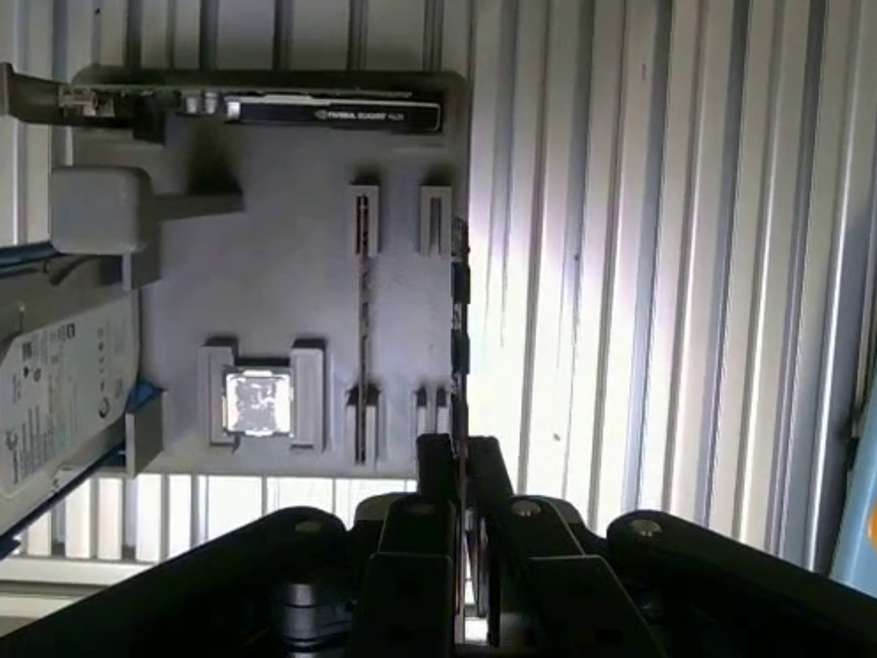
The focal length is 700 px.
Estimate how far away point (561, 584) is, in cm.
9.0
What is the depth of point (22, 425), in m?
0.266
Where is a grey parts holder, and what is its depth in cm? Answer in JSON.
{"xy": [289, 206], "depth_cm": 36.3}
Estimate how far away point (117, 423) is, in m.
0.347
